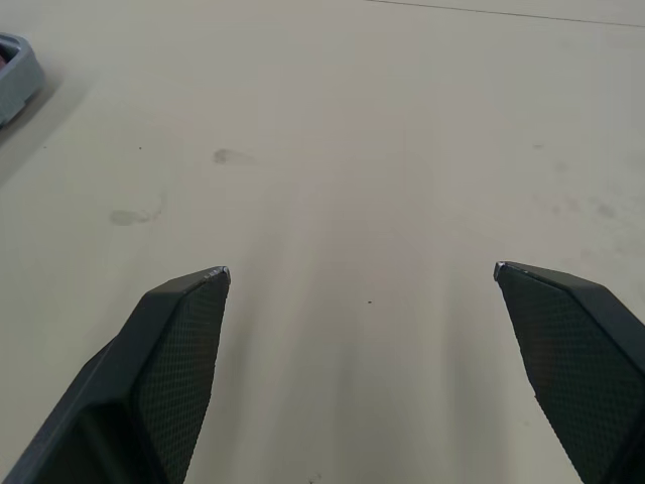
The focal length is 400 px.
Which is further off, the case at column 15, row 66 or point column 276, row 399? case at column 15, row 66
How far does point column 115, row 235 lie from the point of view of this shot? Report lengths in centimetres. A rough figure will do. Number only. 17
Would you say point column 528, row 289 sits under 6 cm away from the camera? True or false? False
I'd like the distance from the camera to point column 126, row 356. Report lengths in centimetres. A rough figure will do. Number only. 6
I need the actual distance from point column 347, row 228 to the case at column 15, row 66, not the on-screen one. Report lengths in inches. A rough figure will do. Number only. 8
